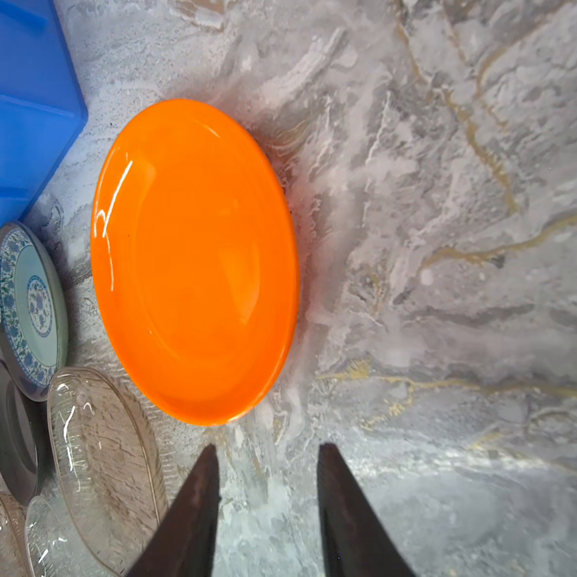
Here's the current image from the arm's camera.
horizontal and vertical fingertip correction for the orange plate at column 193, row 246:
left by 4.0 cm and up by 2.1 cm
the black plate at column 16, row 420 L-R distance from jaws:
left by 27.8 cm
forward TCP travel left to the orange plate at column 193, row 246:
10.4 cm
end effector to the black plate at column 16, row 420 axial:
19.7 cm
